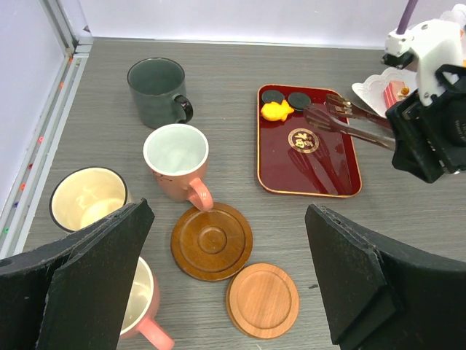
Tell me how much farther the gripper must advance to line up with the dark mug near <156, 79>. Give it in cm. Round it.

36 cm

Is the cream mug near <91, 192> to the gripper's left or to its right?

Left

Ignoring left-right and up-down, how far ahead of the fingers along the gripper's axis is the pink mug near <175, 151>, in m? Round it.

0.21 m

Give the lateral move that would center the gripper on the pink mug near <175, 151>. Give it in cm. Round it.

Left: 8 cm

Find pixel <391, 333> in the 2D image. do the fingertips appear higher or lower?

Higher

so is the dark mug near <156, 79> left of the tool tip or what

Yes

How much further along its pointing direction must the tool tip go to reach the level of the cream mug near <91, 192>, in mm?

142 mm

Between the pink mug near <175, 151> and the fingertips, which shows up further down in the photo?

The fingertips

